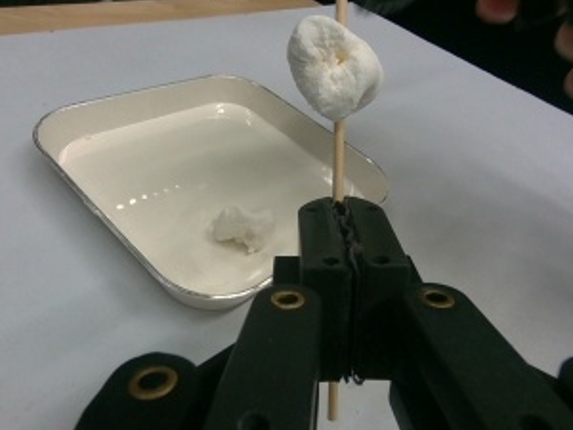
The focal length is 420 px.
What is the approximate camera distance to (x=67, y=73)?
0.28 meters

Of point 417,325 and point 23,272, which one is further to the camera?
point 23,272

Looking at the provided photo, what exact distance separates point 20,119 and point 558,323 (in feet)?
1.05

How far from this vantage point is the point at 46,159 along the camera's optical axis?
0.637 feet

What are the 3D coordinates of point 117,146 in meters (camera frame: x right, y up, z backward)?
(-0.096, 0.039, -0.239)

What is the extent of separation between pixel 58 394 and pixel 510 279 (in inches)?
8.95

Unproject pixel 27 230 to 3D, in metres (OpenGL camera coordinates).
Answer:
(-0.115, -0.007, -0.186)

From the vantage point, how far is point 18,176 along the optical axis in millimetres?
207

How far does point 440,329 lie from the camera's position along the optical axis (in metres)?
0.06

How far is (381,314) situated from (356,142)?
23.9cm

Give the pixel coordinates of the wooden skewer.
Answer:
(337, 167)

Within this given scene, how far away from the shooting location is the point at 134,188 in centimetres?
21.8

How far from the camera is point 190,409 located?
2.10 inches

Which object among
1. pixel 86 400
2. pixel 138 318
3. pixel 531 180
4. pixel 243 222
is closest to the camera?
pixel 86 400

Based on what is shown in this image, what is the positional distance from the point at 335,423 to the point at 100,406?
121mm

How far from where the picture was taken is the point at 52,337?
0.15 metres

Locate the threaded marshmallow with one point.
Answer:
[333,67]

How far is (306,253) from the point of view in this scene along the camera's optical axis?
0.08 m

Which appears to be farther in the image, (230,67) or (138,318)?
(230,67)
